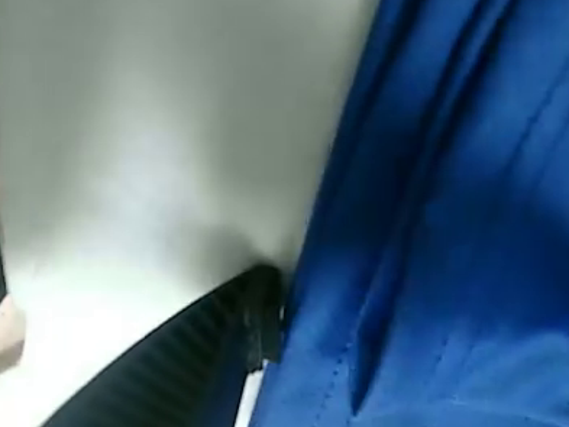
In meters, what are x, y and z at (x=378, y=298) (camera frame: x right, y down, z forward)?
(0.018, 0.016, 0.125)

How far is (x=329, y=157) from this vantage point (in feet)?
0.37

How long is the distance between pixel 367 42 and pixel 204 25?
0.085 feet

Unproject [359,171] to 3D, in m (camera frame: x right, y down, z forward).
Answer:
(0.013, -0.007, 0.113)

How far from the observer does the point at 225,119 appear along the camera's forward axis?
0.368 feet

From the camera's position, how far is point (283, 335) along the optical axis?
0.13 meters

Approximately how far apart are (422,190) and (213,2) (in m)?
0.05

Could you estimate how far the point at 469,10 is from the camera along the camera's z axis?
0.10 metres

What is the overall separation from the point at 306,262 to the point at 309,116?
28mm

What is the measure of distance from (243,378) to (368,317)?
27 mm

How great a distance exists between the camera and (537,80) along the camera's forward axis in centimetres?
9.9

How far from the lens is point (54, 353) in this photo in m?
0.14

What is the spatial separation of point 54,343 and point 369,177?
73 millimetres

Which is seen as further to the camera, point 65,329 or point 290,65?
point 65,329

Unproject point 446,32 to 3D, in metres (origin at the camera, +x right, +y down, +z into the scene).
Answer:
(0.025, -0.028, 0.099)

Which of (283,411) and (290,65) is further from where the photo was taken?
(283,411)

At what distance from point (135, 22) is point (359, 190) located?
4.6 centimetres

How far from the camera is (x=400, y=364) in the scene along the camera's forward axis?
0.13 metres

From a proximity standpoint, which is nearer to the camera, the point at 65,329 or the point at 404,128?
the point at 404,128

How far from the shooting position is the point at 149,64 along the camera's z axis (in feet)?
0.35

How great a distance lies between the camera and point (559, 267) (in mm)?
116
